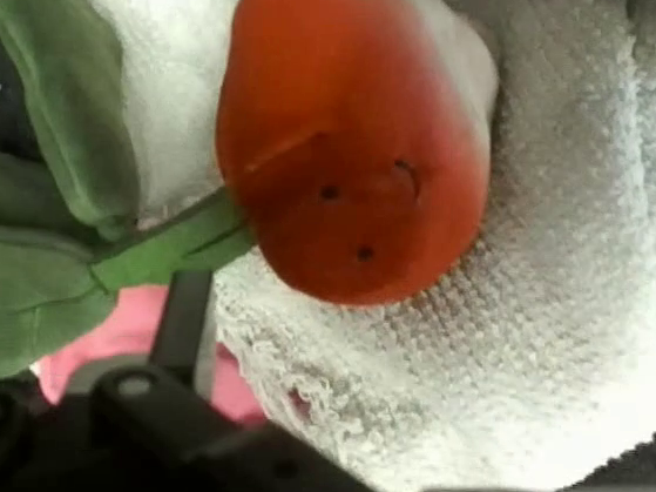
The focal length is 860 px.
Query: Taking depth into account, what's the distance between the spot at pixel (2, 418) and the spot at pixel (109, 189)?
[a] 110 millimetres
[b] 155 millimetres
Result: [a] 110 millimetres
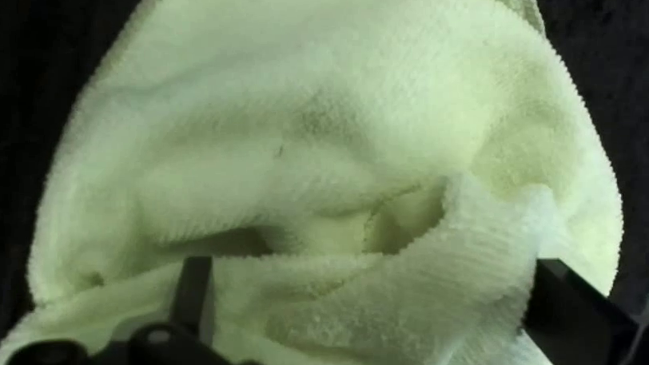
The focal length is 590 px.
Query: Taking depth into account, what's the distance between the spot at pixel (300, 196) and the spot at pixel (271, 101) in millimetres?
Result: 26 millimetres
